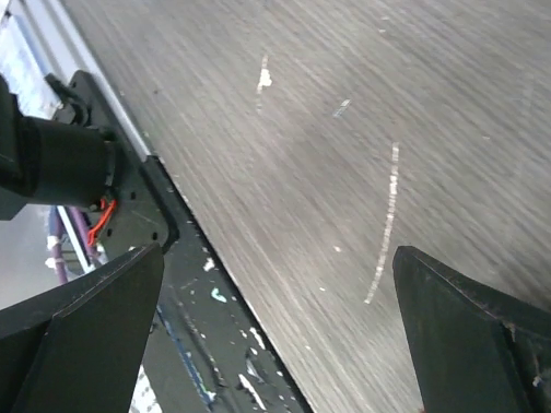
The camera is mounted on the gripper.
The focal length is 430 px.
**For the surface at (212, 330) and the surface at (338, 216), how much farther from the camera is the first, in centimeters?**
5.0 centimetres

**Which of these two is further from the camera: the surface at (281, 401), the surface at (184, 214)?**
the surface at (184, 214)

**Please identify which of the surface at (462, 278) and the surface at (191, 204) is nearest the camera.**
the surface at (462, 278)

**How far does the surface at (191, 204) sit from the surface at (212, 330), in centimeters?**
8.4 centimetres

**If I drew a straight line from the surface at (281, 401) to the surface at (462, 278), how long would it be, in centimeters?**
16.3 centimetres

**Let me know the depth of the surface at (46, 143). Use centimeters.**
28.9 centimetres

**how far apart the surface at (46, 143) and the surface at (184, 214)
Use centimeters.**
10.4 centimetres

